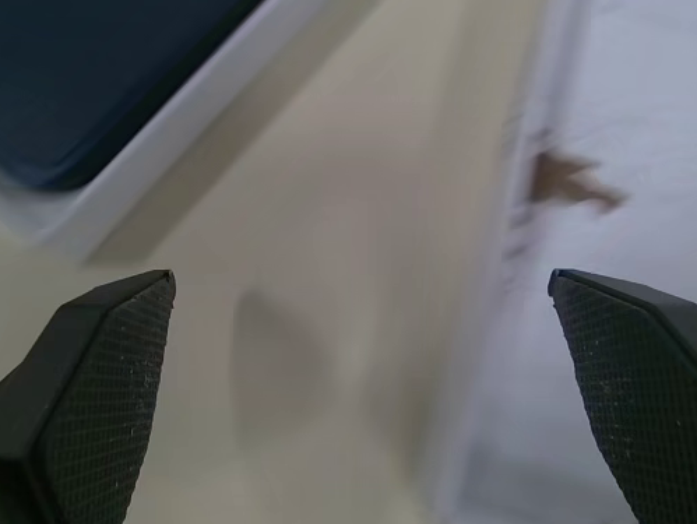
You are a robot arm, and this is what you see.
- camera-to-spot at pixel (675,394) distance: 7.1 centimeters
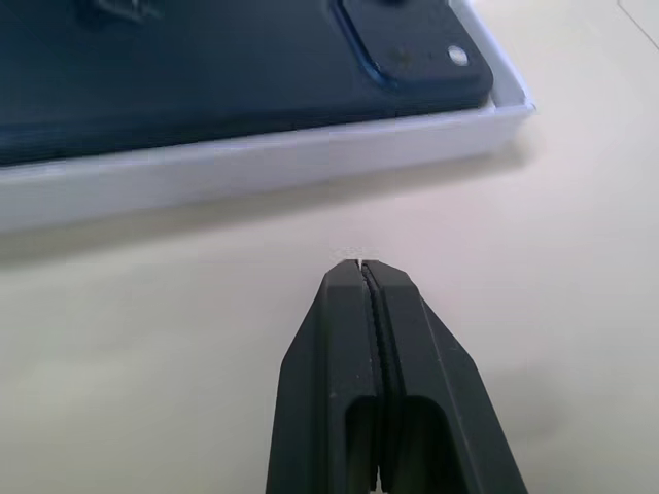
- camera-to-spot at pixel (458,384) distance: 6.1 centimeters
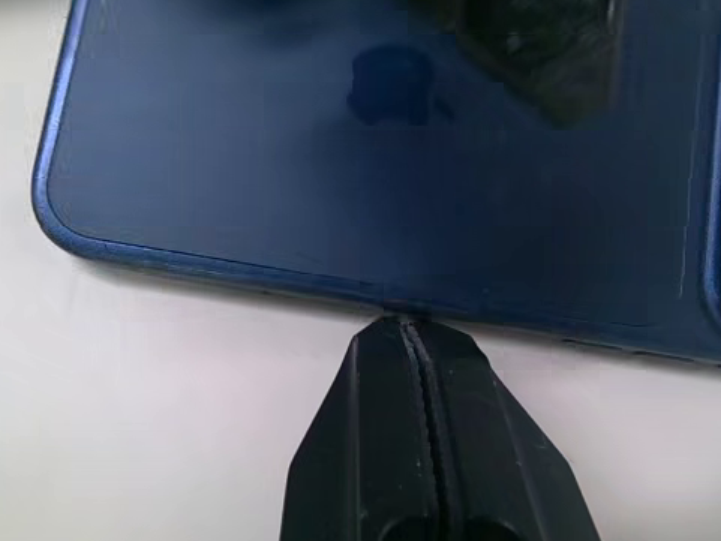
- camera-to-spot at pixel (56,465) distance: 9.7 centimeters
